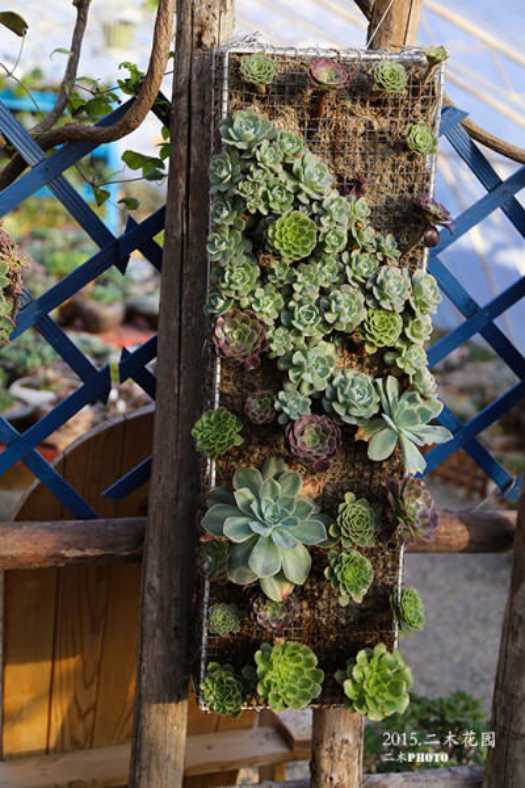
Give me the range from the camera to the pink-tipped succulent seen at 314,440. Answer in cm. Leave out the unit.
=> 149.7
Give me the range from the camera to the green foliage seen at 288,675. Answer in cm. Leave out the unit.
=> 156.0
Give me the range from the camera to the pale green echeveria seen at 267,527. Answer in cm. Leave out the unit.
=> 148.2
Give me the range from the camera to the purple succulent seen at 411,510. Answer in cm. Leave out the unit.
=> 153.3
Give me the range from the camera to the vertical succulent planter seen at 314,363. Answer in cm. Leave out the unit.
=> 151.2
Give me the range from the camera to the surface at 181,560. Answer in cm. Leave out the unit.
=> 166.9
